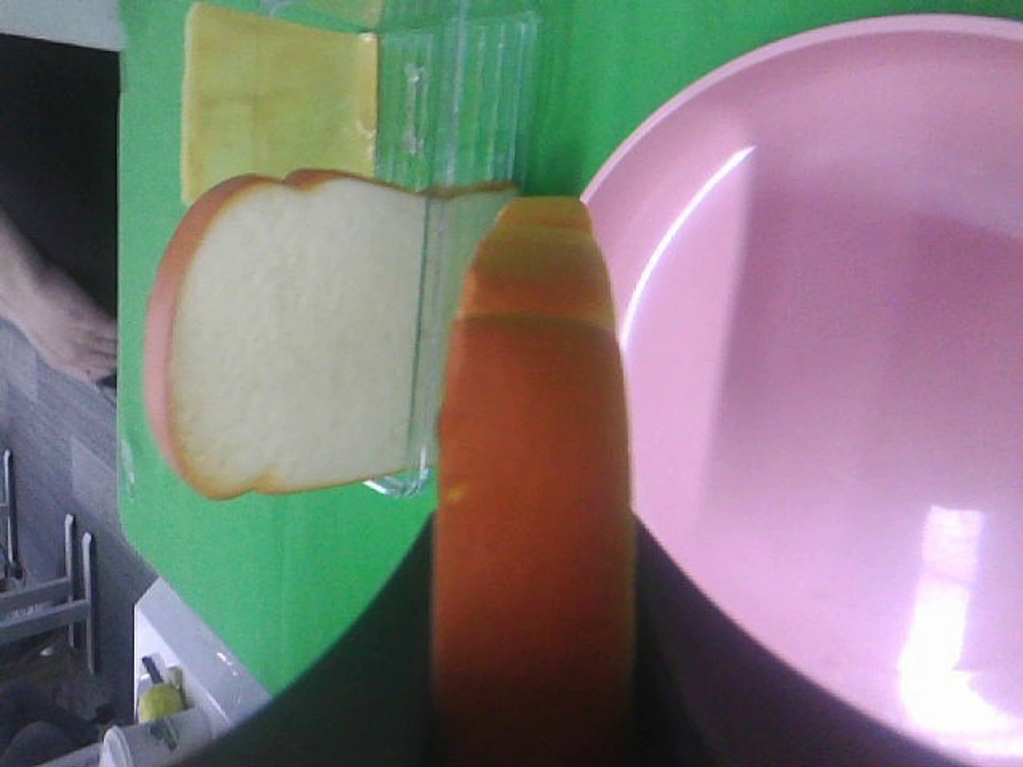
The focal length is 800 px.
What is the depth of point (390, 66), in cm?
35.2
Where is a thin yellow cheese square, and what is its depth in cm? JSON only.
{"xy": [278, 95], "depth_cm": 34.5}
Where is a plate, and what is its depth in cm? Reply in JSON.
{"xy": [808, 222], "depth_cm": 22.0}
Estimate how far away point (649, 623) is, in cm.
8.3
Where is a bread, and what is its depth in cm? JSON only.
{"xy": [282, 318], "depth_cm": 23.6}
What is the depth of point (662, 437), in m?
0.255
